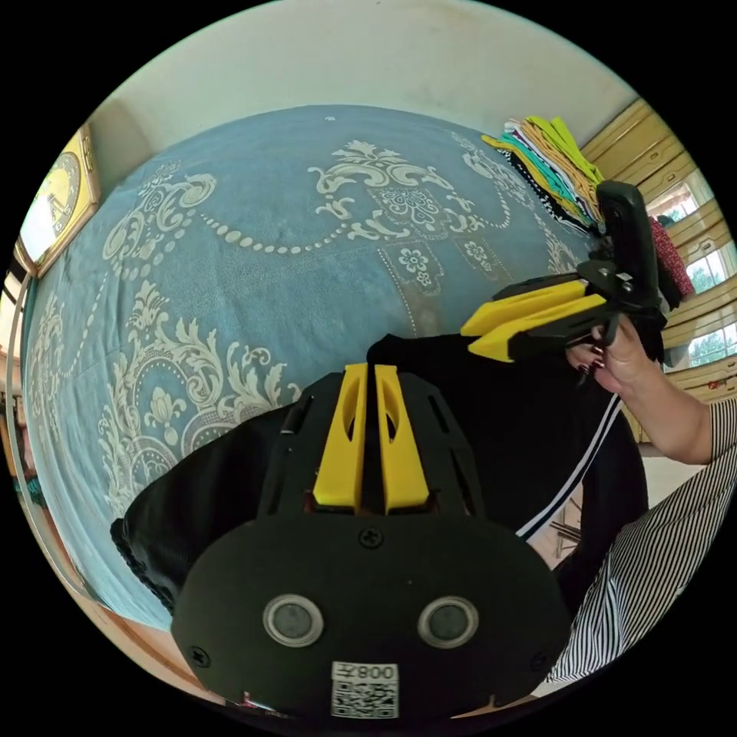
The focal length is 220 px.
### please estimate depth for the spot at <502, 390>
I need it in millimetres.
215 millimetres.

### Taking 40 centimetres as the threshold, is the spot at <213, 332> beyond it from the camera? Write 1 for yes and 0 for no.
0

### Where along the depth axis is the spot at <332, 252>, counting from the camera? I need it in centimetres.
23.4 centimetres.

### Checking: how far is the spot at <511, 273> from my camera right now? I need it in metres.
0.298 metres.

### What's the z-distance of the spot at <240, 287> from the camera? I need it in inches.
8.1 inches.

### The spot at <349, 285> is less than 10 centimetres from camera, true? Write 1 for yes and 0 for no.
0

